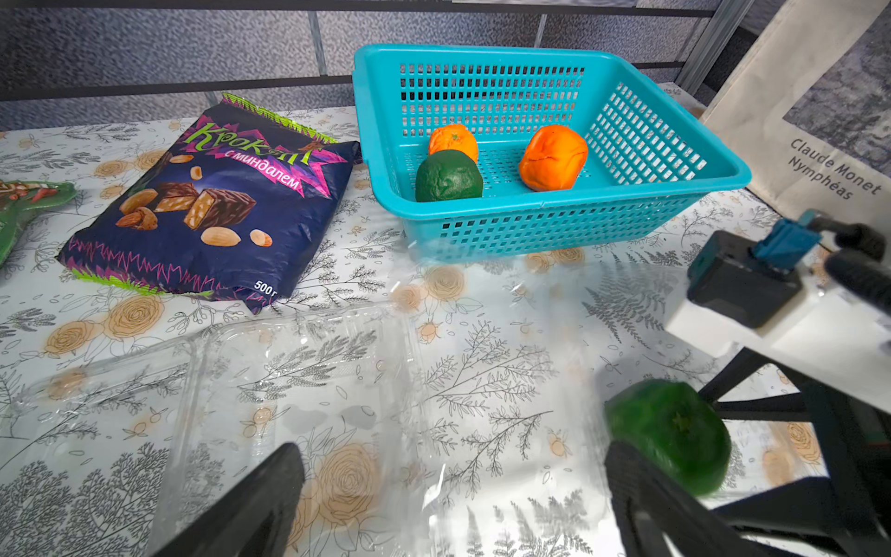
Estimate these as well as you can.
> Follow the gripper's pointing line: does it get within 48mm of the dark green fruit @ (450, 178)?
Yes
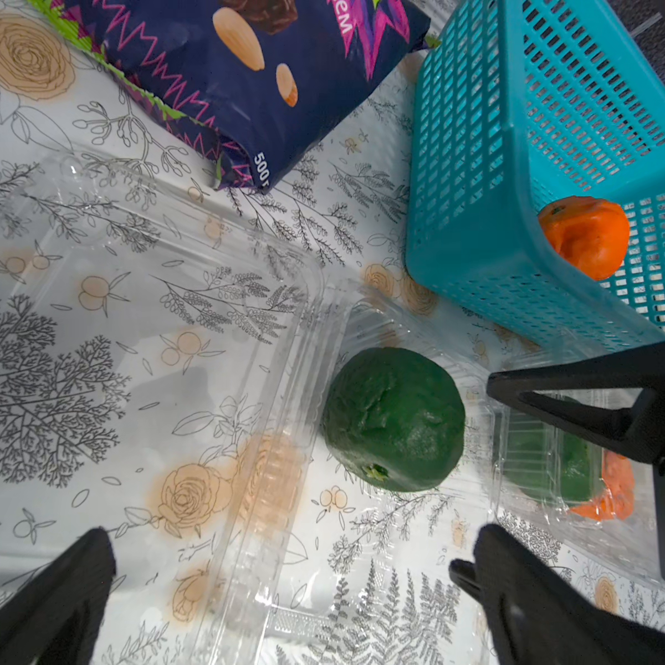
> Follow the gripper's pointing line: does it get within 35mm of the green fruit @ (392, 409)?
No
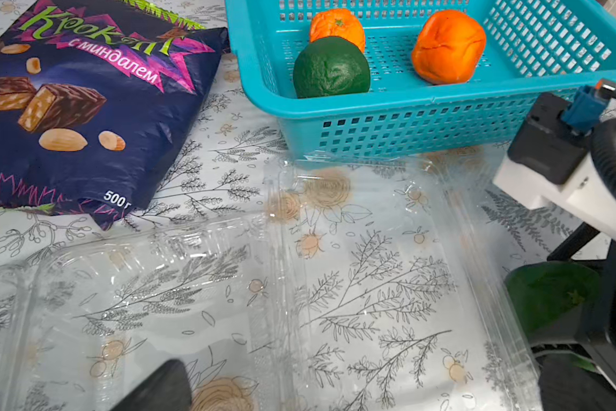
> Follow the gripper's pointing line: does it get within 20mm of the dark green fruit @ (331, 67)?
No
